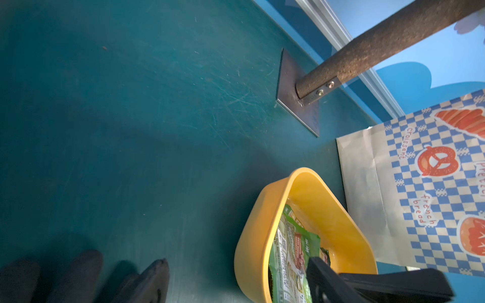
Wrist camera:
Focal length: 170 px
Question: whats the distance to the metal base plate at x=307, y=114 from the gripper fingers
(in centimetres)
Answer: Approximately 32.8 centimetres

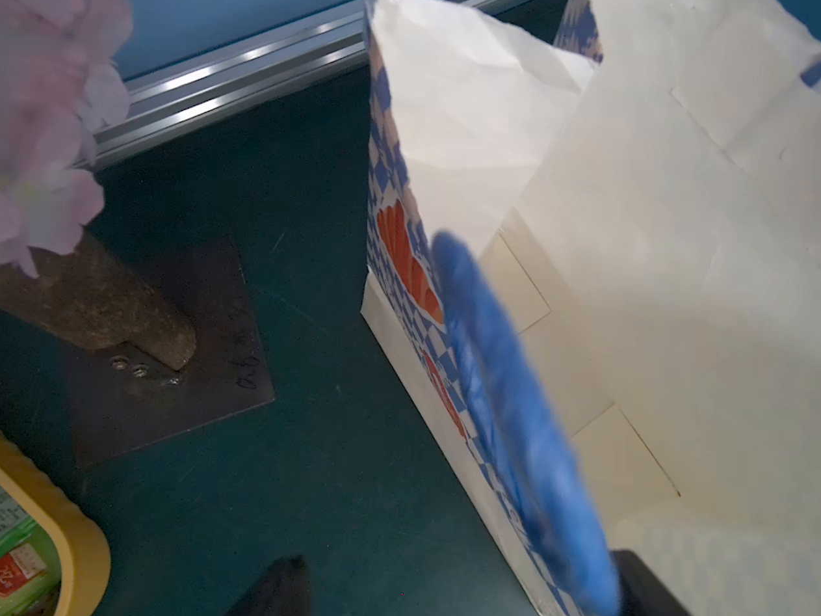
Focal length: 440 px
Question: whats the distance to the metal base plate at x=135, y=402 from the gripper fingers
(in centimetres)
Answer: Approximately 33.6 centimetres

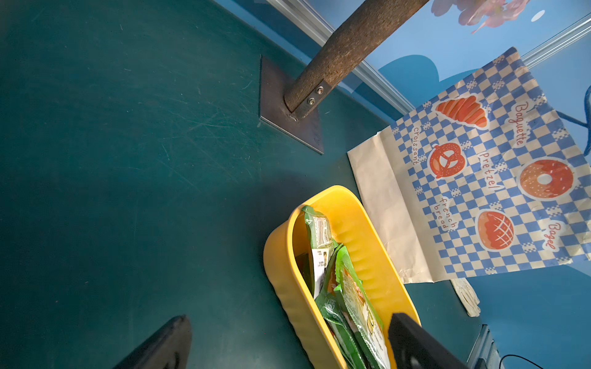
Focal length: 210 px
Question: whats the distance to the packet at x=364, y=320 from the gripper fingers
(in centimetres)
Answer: Approximately 14.1 centimetres

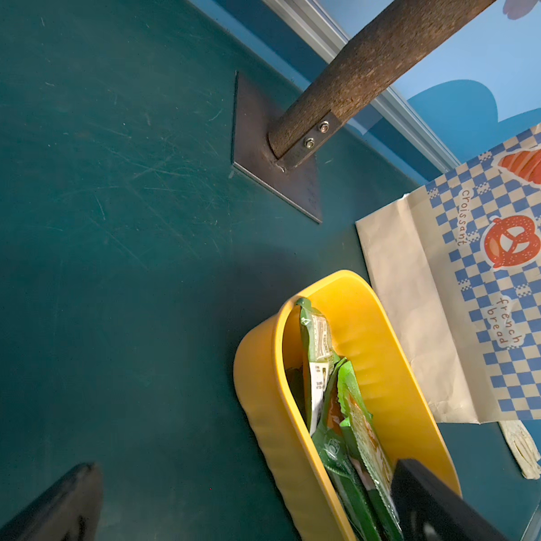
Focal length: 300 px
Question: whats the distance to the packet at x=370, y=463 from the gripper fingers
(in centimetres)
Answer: Approximately 13.6 centimetres

